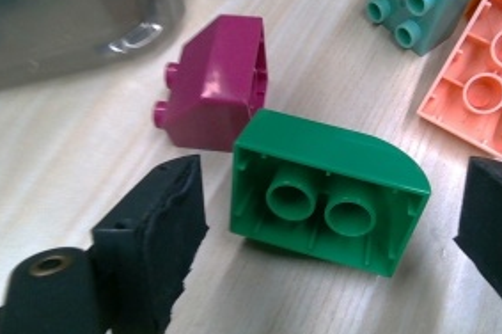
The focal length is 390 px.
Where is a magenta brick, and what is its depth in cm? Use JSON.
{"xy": [217, 82], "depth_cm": 11.2}
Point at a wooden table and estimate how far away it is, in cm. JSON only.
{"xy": [31, 180], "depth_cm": 12.8}
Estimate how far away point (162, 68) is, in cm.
14.8
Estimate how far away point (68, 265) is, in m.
0.06
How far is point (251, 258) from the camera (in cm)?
11.8
